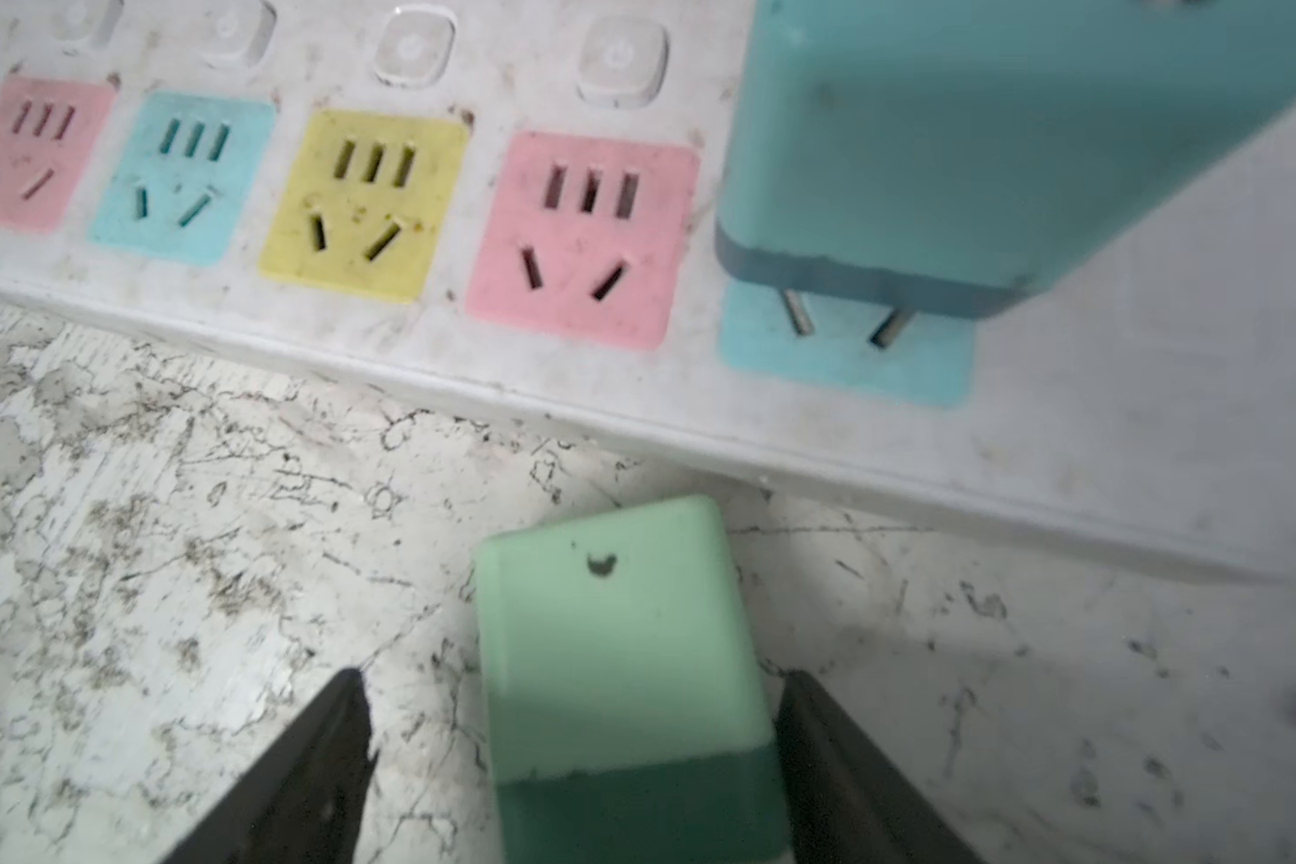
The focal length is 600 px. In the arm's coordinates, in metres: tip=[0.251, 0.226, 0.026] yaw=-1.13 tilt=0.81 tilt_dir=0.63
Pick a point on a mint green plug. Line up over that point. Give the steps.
Mint green plug: at (625, 649)
Going straight down, the gripper lands at: (583, 711)
Gap right in the image ≈ 0.008 m
Gap up in the image ≈ 0.010 m
Image right, in the arm's axes = (cos(yaw), sin(yaw)) = (cos(-1.13), sin(-1.13)) = (0.427, -0.904)
Image up, in the arm's axes = (-sin(yaw), cos(yaw)) = (0.904, 0.427)
Move = gap right * image right + gap up * image up = 0.008 * (0.427, -0.904) + 0.010 * (0.904, 0.427) = (0.012, -0.003) m
Target = tip + move = (0.251, 0.226) + (0.012, -0.003) = (0.263, 0.223) m
Distance to move = sqrt(0.012^2 + (-0.003)^2) = 0.012 m
Lined up already (within 0.02 m)? 0.012 < 0.02, so yes
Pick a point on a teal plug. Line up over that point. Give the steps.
Teal plug: at (1023, 84)
Going straight down, the gripper lands at: (583, 711)
Gap right in the image ≈ 0.046 m
Gap up in the image ≈ 0.052 m
Image right, in the arm's axes = (cos(yaw), sin(yaw)) = (cos(-1.13), sin(-1.13)) = (0.427, -0.904)
Image up, in the arm's axes = (-sin(yaw), cos(yaw)) = (0.904, 0.427)
Move = gap right * image right + gap up * image up = 0.046 * (0.427, -0.904) + 0.052 * (0.904, 0.427) = (0.067, -0.019) m
Target = tip + move = (0.251, 0.226) + (0.067, -0.019) = (0.318, 0.207) m
Distance to move = sqrt(0.067^2 + (-0.019)^2) = 0.070 m
Lined up already (within 0.02 m)? 0.070 >= 0.02, so no
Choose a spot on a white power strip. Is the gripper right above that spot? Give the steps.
White power strip: at (1134, 427)
Going straight down, the gripper lands at: (583, 711)
Gap right in the image ≈ 0.076 m
Gap up in the image ≈ 0.037 m
Image right, in the arm's axes = (cos(yaw), sin(yaw)) = (cos(-1.13), sin(-1.13)) = (0.427, -0.904)
Image up, in the arm's axes = (-sin(yaw), cos(yaw)) = (0.904, 0.427)
Move = gap right * image right + gap up * image up = 0.076 * (0.427, -0.904) + 0.037 * (0.904, 0.427) = (0.066, -0.053) m
Target = tip + move = (0.251, 0.226) + (0.066, -0.053) = (0.317, 0.173) m
Distance to move = sqrt(0.066^2 + (-0.053)^2) = 0.085 m
Lined up (within 0.02 m)? 0.085 >= 0.02, so no
